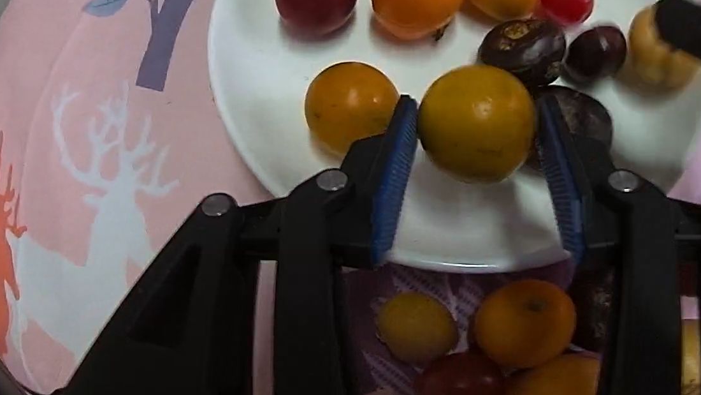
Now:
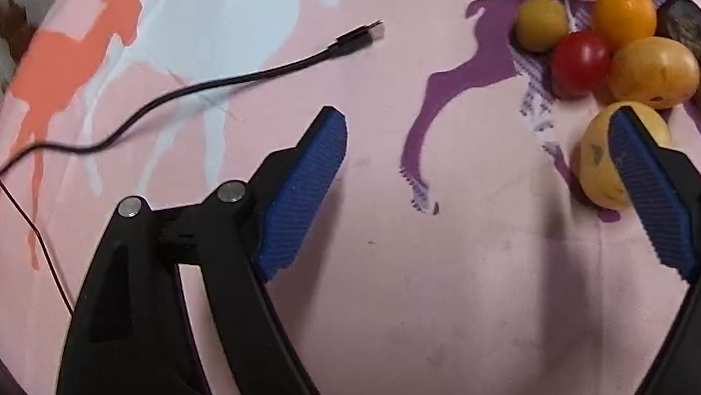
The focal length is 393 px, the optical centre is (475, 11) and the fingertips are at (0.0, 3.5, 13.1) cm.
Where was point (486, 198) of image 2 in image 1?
out of view
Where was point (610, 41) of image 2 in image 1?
[503, 365]
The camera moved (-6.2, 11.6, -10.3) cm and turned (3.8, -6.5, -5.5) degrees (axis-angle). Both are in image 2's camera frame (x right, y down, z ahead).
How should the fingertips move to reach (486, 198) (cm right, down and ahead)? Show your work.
In image 1: out of view, so can't triangulate
Estimated depth ≈ 14.4 cm
Right of the camera ≈ 0.4 cm
Down from the camera ≈ 7.5 cm
From the fingertips = (right, down, depth) − fingertips = (0.4, 7.5, 14.4) − (0.0, 3.5, 13.1) = (0.4, 4.0, 1.3) cm
Between the fingers? no
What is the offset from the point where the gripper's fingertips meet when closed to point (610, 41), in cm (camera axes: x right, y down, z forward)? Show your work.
In image 1: (503, 365)
Lens distortion: too large to triangulate
Estimated depth ≈ 18.6 cm
Right of the camera ≈ 6.7 cm
Down from the camera ≈ 1.5 cm
From the fingertips = (right, down, depth) − fingertips = (6.7, 1.5, 18.6) − (0.0, 3.5, 13.1) = (6.7, -2.0, 5.5) cm
Between the fingers? no
